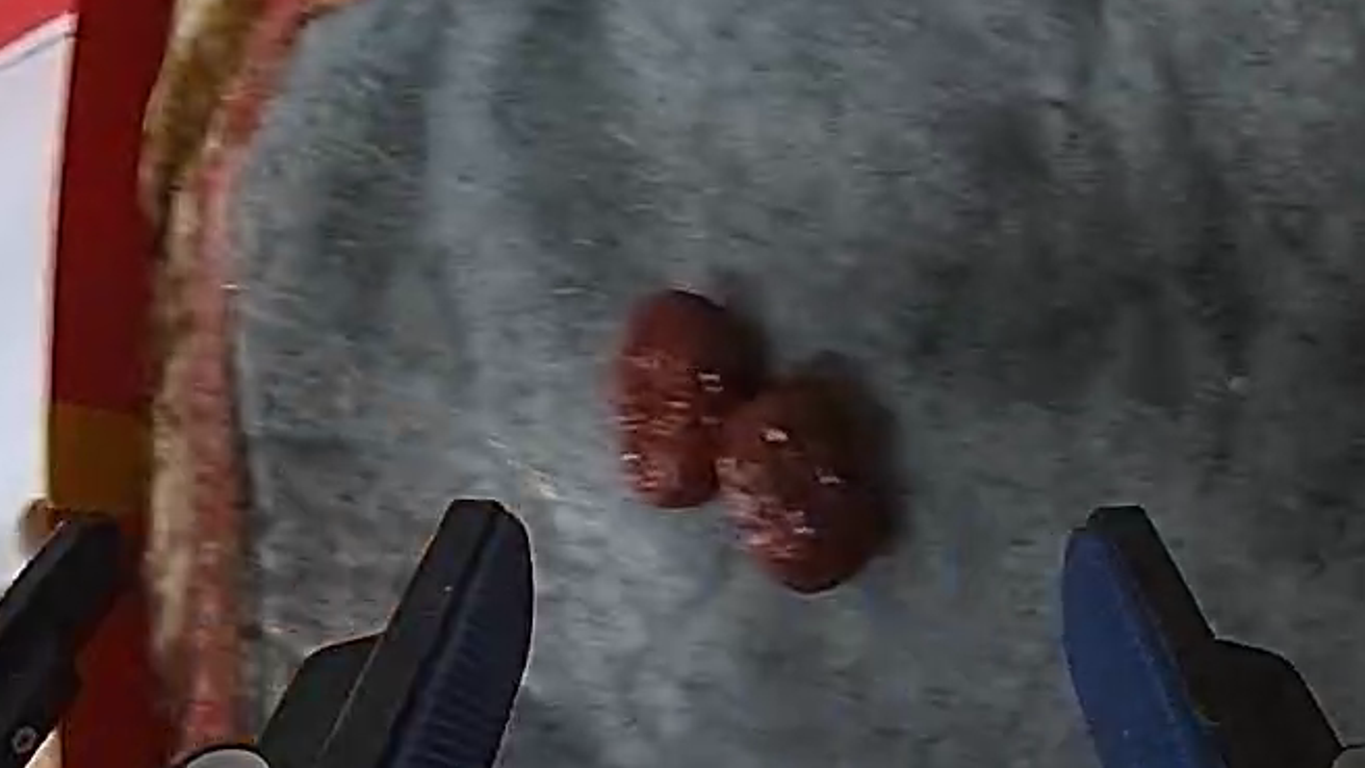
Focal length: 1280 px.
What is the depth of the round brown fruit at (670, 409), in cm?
18.6
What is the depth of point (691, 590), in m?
0.185
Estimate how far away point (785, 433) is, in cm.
16.6
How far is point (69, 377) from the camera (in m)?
0.265
